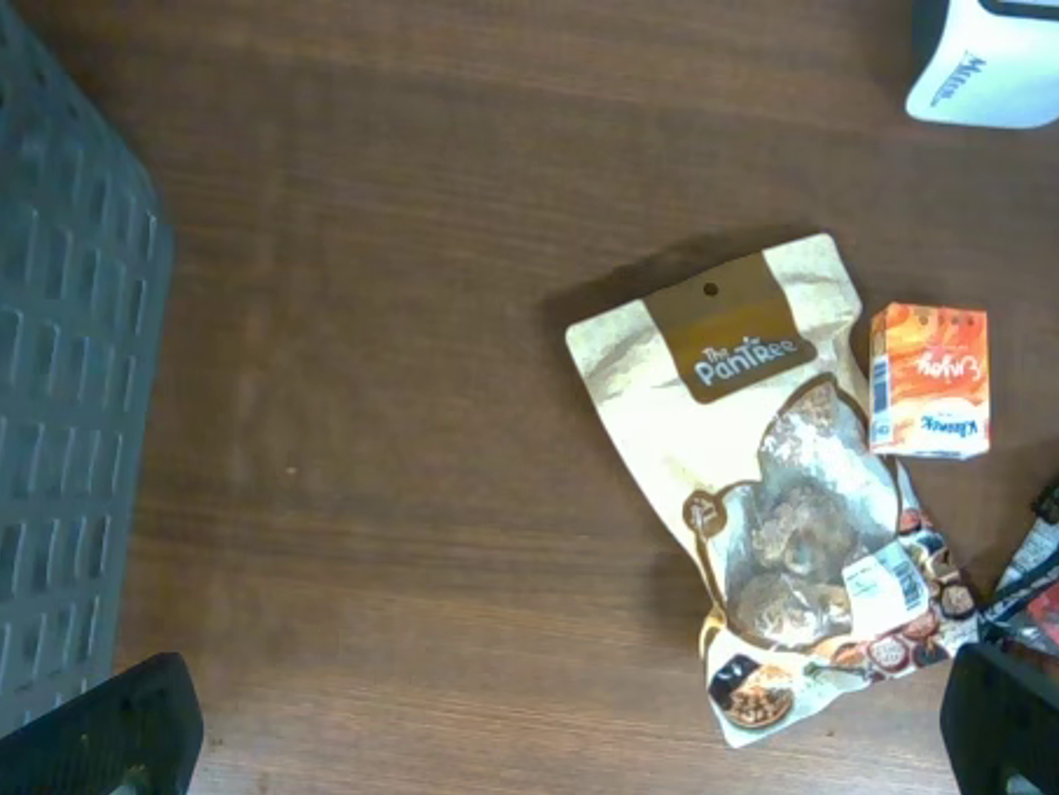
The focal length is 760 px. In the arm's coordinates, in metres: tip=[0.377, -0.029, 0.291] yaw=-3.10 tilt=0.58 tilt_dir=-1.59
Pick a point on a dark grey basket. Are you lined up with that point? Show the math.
Dark grey basket: pixel (1, 244)
Going straight down, the gripper lands at: (550, 560)
Gap right in the picture ≈ -0.189 m
Gap up in the picture ≈ 0.112 m
Picture right, in the arm's axes = (cos(yaw), sin(yaw)) = (cos(-3.10), sin(-3.10)) = (-0.999, -0.042)
Picture up, in the arm's axes = (-sin(yaw), cos(yaw)) = (0.042, -0.999)
Move = gap right × picture right + gap up × picture up = -0.189 × (-0.999, -0.042) + 0.112 × (0.042, -0.999) = (0.194, -0.104) m
New position = tip + move = (0.377, -0.029) + (0.194, -0.104) = (0.571, -0.133) m
Distance to move = √(0.194² + (-0.104)²) = 0.220 m
Lined up (within 0.02 m)? 0.220 ≥ 0.02, so no
